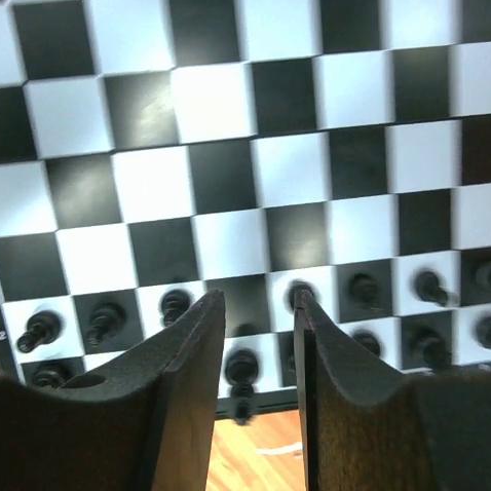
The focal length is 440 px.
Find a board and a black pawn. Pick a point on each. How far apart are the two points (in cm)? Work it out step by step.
Board: at (252, 147), depth ≈ 19.9 cm
Black pawn: at (42, 324), depth ≈ 20.3 cm
Difference in the image plane ≈ 12.6 cm
Depth difference = 20.3 - 19.9 = 0.4 cm
Distance = √(difference in the image plane² + depth difference²) = √(12.6² + 0.4²) = 12.6 cm
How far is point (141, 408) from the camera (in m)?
0.068
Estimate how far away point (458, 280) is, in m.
0.223
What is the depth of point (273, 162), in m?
0.202
